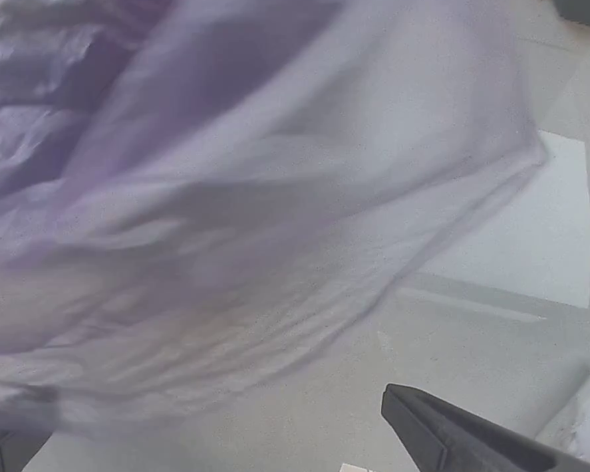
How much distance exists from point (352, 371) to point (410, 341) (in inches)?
2.06

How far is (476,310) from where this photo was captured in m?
0.274

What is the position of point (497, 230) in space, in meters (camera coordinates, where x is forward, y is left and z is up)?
(0.292, -0.180, 0.004)

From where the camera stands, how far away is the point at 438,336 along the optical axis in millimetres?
272

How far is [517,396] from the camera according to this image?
0.248 metres

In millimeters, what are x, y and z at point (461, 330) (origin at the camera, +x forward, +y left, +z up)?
(271, -138, -76)

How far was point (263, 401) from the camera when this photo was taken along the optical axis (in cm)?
26.8

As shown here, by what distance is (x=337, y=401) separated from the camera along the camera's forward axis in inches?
10.37

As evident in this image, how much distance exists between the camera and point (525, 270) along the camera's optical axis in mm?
278

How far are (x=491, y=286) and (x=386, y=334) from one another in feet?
0.324

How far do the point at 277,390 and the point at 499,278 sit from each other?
0.207 meters

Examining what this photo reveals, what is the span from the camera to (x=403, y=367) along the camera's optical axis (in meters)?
0.268

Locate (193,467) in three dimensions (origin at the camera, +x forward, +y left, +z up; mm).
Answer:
(253, 78, -200)

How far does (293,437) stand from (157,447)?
0.399ft

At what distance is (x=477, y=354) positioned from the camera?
263 mm

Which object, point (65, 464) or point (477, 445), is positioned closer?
point (477, 445)

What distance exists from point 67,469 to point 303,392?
0.835 ft

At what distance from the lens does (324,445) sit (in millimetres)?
252

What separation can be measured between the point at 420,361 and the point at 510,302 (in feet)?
0.303
